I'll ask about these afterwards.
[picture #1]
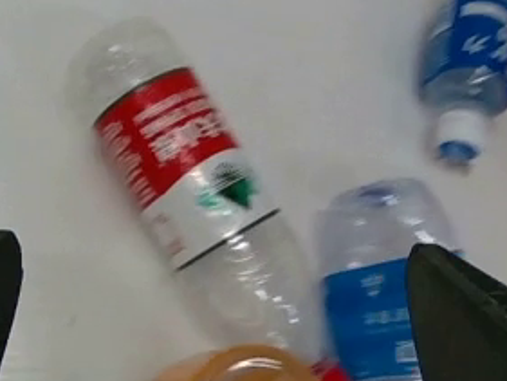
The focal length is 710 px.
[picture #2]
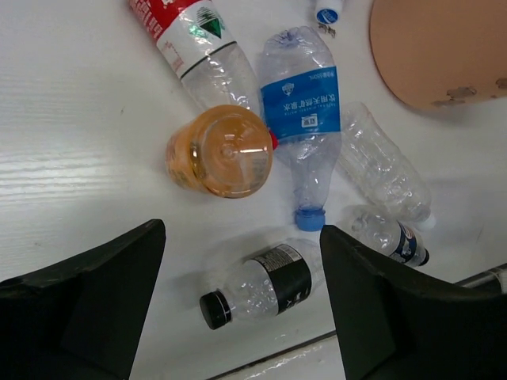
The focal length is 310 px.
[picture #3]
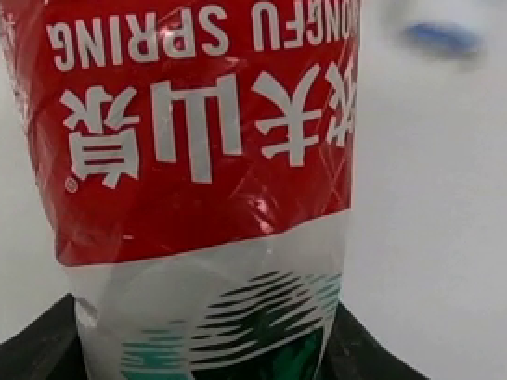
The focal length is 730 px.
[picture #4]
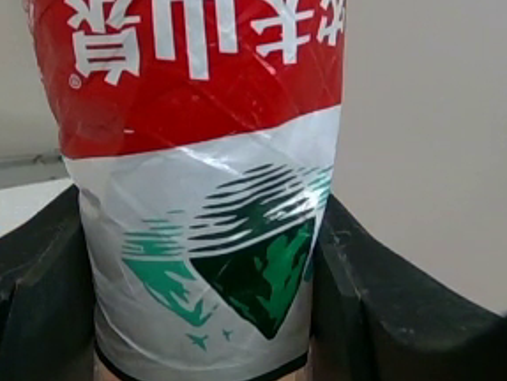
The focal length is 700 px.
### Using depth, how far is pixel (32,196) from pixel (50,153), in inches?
2.9

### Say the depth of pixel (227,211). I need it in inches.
4.0

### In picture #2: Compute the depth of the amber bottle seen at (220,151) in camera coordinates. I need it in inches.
8.0

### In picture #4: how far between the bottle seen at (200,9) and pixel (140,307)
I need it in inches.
1.9

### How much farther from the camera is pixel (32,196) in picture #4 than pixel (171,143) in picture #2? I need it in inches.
16.8

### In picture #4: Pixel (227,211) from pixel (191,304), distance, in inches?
0.6

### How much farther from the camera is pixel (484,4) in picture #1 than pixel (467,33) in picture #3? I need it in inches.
8.3

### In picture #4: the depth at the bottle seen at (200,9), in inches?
3.6

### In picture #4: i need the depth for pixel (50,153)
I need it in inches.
28.7

